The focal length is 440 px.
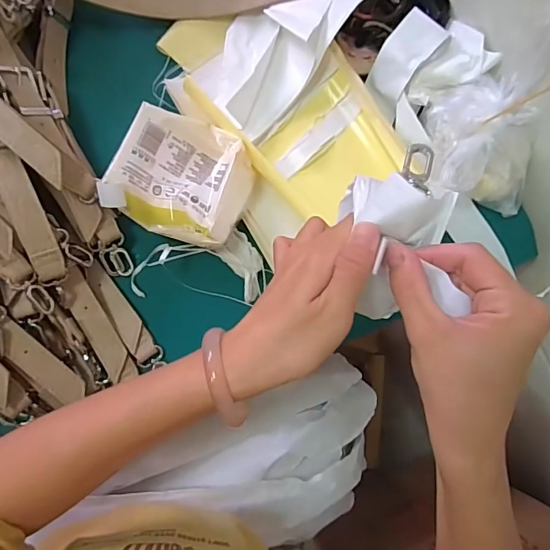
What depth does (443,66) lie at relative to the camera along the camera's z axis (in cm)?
45.0

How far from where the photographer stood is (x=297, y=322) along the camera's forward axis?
0.805 ft

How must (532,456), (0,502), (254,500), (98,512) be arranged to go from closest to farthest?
(0,502) → (98,512) → (254,500) → (532,456)

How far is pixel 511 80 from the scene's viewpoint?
41.8 centimetres

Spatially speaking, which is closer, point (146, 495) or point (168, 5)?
point (146, 495)

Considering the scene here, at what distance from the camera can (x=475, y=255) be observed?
0.232m

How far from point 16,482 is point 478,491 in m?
0.272

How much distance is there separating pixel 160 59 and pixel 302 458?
45.5cm

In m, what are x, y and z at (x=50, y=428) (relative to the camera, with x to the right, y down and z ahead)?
(-0.140, 0.096, 0.274)

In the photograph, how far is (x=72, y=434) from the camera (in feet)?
0.885

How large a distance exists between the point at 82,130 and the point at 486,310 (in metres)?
0.418

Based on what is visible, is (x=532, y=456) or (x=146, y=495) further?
(x=532, y=456)

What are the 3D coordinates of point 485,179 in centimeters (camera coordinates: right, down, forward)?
(21.0, -9.5, 43.9)

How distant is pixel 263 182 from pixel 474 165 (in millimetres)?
207

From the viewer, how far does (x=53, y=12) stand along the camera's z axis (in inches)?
17.40

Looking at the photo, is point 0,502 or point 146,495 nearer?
point 0,502

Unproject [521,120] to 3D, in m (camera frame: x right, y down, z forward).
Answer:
(0.229, -0.143, 0.407)

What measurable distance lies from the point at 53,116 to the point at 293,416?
0.385m

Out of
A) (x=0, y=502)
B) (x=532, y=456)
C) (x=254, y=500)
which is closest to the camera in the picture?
(x=0, y=502)

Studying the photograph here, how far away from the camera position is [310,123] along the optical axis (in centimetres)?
46.9

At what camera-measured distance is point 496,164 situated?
42.7 cm

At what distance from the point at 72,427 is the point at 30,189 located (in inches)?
7.99

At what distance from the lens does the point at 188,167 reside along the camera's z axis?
0.422 meters
